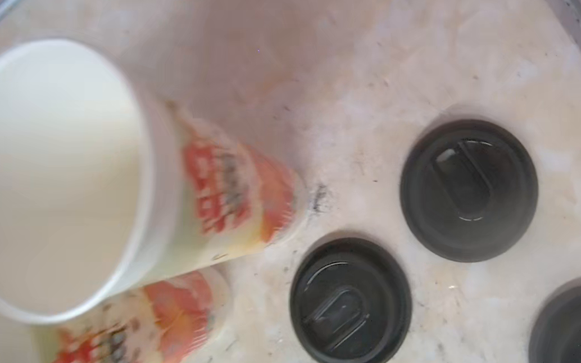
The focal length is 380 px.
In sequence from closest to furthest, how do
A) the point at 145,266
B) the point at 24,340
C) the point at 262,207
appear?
the point at 145,266 → the point at 24,340 → the point at 262,207

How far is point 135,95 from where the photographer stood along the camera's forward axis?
131mm

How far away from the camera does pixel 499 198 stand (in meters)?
0.22

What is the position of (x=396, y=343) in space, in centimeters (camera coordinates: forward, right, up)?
(24.4, 7.4, -10.4)

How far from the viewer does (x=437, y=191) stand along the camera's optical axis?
23.5cm

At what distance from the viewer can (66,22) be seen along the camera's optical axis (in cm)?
40.4

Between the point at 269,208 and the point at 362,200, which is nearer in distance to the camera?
the point at 269,208

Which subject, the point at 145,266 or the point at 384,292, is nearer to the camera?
the point at 145,266

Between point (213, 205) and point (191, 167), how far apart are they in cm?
2.1

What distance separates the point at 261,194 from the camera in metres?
0.21

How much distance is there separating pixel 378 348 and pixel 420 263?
0.202 ft

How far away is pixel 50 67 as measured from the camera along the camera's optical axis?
0.15 m

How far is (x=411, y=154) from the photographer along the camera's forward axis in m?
0.25

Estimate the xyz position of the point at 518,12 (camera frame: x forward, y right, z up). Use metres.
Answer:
(0.243, 0.156, 0.107)

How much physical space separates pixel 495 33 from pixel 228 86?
0.21 metres

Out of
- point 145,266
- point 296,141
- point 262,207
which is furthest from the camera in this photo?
point 296,141

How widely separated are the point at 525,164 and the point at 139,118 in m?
0.21

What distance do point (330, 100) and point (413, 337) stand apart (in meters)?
0.17

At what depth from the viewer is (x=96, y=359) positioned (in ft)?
0.59

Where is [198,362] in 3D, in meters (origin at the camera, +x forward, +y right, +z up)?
(0.312, -0.071, -0.137)

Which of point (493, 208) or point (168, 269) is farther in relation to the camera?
point (493, 208)

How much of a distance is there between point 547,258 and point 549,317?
0.115 feet

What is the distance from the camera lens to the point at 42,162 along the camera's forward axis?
176mm
